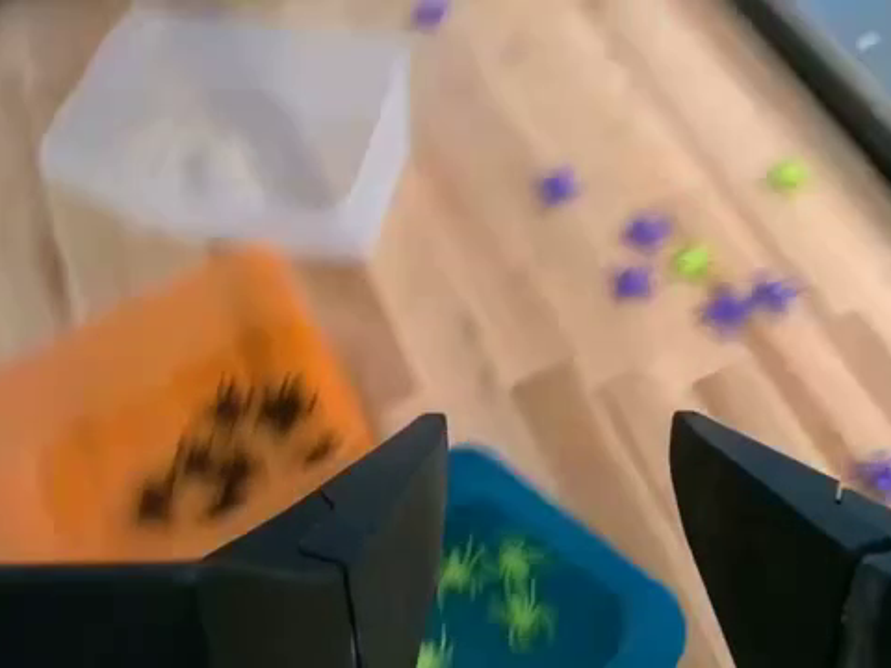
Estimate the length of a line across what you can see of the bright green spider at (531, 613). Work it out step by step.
Actual span ≈ 2.1 cm
Edge pixels: (507, 627), (545, 605)
Span in the image = √((545 − 507)² + (627 − 605)²) = 44 px
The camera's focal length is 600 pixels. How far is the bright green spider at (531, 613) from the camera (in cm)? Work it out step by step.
Distance = focal length × actual span / span in the image = 600 × 2.1 / 44 = 28.6 cm
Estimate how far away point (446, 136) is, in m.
0.407
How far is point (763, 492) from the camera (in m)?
0.074
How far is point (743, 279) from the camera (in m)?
0.360
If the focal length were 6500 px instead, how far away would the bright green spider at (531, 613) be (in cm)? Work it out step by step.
Distance = focal length × actual span / span in the image = 6500 × 2.1 / 44 = 310.2 cm
